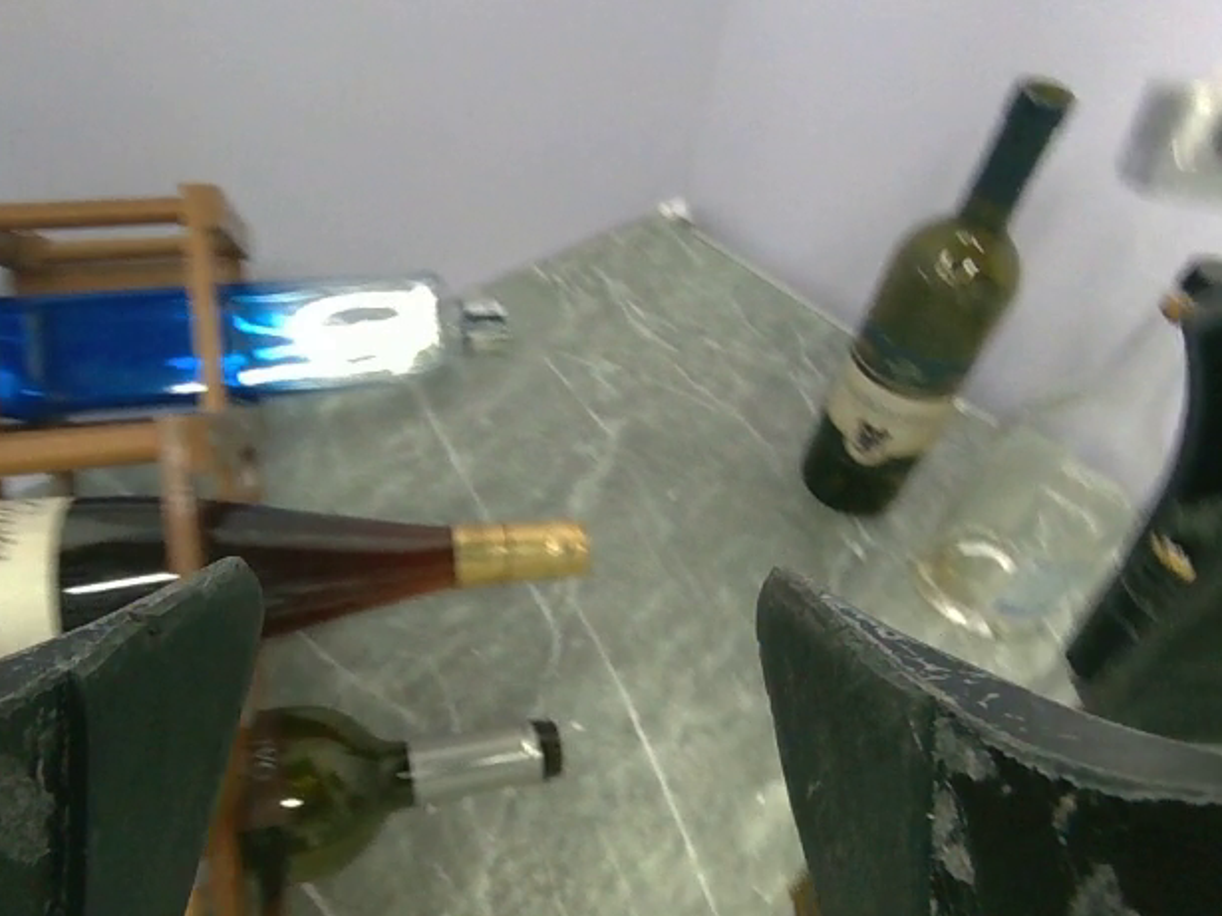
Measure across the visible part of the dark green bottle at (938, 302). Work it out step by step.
Actual span ~ 29.1 cm
Endpoints: (831, 507), (1055, 81)
Span in pixels = sqrt((1055 - 831)**2 + (507 - 81)**2) = 481 px
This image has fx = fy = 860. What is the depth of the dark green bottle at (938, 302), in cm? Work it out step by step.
Depth = focal length * actual span / span in pixels = 860 * 29.1 / 481 = 52.0 cm
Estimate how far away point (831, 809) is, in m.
0.113
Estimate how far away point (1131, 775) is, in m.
0.063
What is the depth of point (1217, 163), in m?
0.187
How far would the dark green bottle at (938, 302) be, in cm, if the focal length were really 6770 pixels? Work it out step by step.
Depth = focal length * actual span / span in pixels = 6770 * 29.1 / 481 = 409.6 cm
